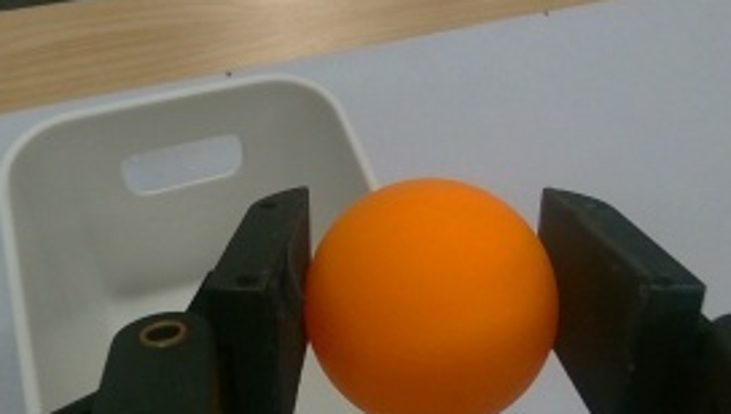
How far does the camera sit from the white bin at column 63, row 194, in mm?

190 mm

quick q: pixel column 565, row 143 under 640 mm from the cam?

yes

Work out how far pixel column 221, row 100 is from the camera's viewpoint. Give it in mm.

189 mm

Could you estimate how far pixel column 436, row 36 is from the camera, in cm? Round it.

36 cm

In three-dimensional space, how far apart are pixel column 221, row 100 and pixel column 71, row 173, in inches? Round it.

2 in

